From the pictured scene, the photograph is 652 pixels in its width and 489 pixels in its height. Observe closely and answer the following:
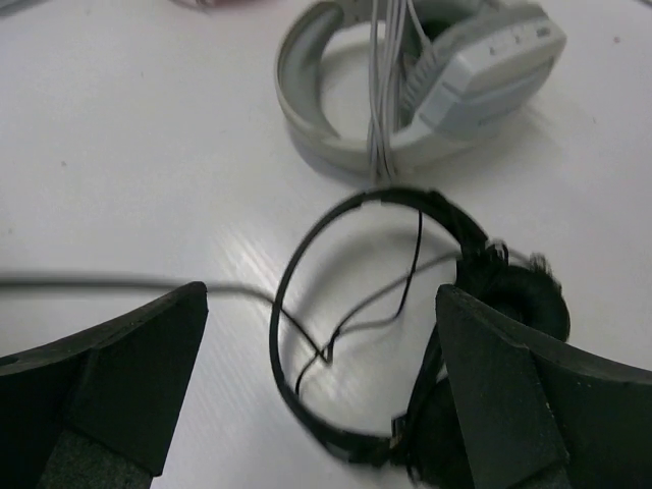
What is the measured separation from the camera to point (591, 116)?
0.342 m

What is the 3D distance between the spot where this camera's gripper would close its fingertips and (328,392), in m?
0.124

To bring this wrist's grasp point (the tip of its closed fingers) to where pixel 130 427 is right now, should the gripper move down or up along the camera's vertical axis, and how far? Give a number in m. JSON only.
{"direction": "down", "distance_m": 0.026}

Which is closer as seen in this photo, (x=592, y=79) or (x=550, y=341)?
(x=550, y=341)

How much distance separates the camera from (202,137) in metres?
0.344

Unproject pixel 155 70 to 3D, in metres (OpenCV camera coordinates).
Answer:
(-0.174, -0.165, 0.384)

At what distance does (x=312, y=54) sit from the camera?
337 mm

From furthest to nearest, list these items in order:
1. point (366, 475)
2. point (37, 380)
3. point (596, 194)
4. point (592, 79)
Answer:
1. point (592, 79)
2. point (596, 194)
3. point (366, 475)
4. point (37, 380)

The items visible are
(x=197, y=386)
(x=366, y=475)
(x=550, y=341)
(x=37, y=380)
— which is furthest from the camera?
(x=197, y=386)

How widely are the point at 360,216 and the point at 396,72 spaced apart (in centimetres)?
10.8

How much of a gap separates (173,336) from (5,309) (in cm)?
24.5

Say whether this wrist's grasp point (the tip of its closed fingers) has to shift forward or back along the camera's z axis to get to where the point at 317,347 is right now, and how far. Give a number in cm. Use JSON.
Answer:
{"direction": "forward", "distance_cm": 11.1}

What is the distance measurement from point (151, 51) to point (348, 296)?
0.323m

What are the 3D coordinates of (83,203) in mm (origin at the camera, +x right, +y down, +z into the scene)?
(-202, -31, 318)

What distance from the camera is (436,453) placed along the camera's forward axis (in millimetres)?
202

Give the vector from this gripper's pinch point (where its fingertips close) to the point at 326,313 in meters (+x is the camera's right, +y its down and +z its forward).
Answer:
(0.000, 0.029, 0.121)

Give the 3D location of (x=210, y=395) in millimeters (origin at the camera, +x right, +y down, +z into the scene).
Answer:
(-78, 97, 249)

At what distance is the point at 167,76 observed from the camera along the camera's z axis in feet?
1.245

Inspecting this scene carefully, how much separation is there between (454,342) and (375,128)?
184 millimetres

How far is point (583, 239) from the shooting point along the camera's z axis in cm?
28.9

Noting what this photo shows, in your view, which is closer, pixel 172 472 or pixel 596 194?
pixel 172 472

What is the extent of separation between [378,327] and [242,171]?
16.6 centimetres

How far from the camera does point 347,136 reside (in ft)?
1.110

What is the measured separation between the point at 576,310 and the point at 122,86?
0.426 m

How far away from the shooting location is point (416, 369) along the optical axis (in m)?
0.252

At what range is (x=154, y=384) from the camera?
10.7cm

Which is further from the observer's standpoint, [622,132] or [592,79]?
[592,79]
